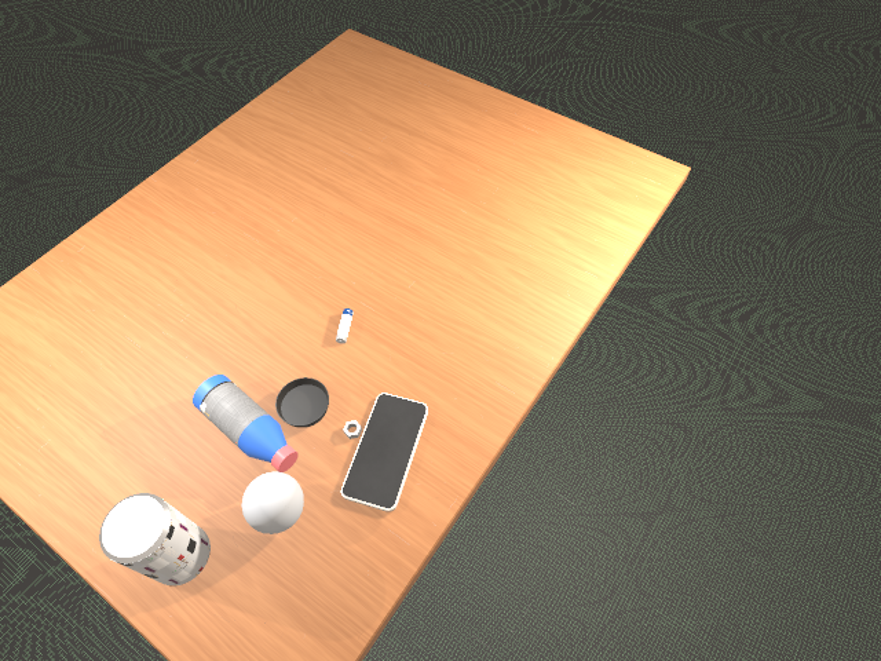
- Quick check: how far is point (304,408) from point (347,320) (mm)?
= 136
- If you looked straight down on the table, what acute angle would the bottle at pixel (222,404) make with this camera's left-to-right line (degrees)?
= 40
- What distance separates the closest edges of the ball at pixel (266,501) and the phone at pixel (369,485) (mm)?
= 44
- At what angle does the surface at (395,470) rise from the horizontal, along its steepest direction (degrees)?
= 0
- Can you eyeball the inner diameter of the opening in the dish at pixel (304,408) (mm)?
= 65
